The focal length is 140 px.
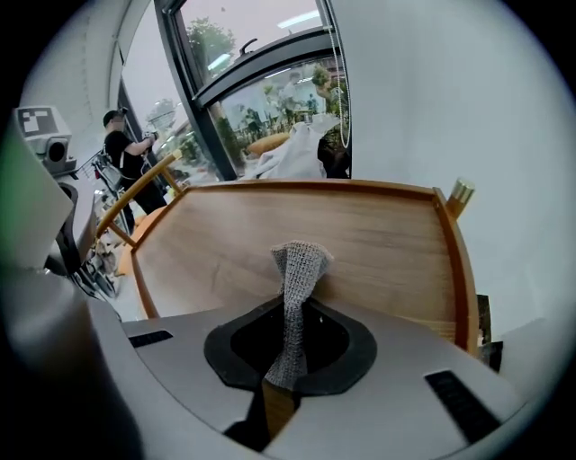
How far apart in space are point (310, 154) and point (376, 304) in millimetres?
388

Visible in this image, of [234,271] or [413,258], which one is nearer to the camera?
[413,258]

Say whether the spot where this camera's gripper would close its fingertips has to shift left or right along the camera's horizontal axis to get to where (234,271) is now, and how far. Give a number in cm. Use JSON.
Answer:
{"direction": "left", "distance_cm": 6.3}

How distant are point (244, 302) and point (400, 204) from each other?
0.692ft

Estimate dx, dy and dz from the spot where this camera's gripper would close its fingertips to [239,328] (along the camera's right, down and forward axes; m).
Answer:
(-0.021, -0.001, -0.048)

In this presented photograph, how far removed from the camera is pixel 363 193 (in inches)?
6.81

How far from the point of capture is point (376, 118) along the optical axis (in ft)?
0.68

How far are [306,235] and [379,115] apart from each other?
0.29m

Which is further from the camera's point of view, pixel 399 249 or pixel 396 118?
pixel 396 118

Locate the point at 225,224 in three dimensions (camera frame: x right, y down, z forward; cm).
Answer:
(-11.4, -0.8, 21.0)

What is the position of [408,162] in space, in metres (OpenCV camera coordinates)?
(0.261, -0.154, 0.241)

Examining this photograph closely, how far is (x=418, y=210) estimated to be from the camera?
0.13 meters

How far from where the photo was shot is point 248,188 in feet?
0.87

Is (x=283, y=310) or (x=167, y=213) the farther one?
(x=167, y=213)

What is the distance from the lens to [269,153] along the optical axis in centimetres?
63.5

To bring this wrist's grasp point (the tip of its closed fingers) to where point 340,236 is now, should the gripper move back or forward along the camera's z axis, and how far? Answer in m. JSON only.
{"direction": "forward", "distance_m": 0.034}

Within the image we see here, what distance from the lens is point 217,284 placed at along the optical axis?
0.459 ft

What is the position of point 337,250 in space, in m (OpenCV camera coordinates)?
(0.043, 0.021, 0.131)

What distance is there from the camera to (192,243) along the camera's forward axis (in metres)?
0.20

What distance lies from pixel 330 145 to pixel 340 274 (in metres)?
0.60

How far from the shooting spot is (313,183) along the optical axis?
0.20 m

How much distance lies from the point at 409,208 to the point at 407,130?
0.21 m

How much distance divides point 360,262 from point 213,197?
1.069ft

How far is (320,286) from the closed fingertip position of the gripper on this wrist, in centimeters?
3.1

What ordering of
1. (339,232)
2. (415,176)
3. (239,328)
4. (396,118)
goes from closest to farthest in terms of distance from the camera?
(239,328)
(339,232)
(396,118)
(415,176)

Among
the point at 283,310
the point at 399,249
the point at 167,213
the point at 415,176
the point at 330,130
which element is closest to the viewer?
the point at 283,310

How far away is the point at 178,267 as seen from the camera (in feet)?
0.57
